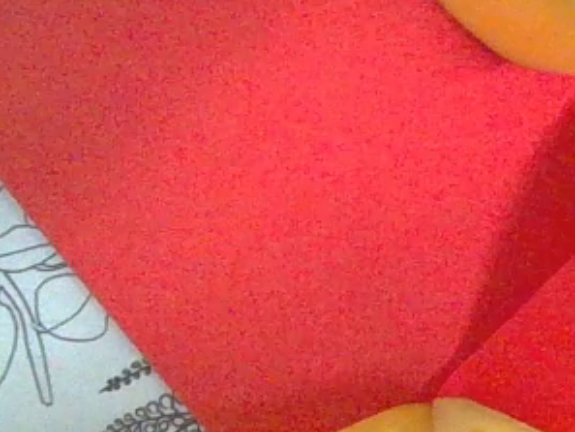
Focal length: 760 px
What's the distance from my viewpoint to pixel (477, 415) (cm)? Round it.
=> 8 centimeters
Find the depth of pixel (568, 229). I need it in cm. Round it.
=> 10 centimeters
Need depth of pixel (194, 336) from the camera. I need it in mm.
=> 100 millimeters
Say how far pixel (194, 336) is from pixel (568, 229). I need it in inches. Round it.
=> 2 inches
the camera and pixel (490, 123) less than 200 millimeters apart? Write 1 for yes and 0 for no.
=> 1
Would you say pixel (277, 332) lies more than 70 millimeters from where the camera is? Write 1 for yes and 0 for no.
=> 1
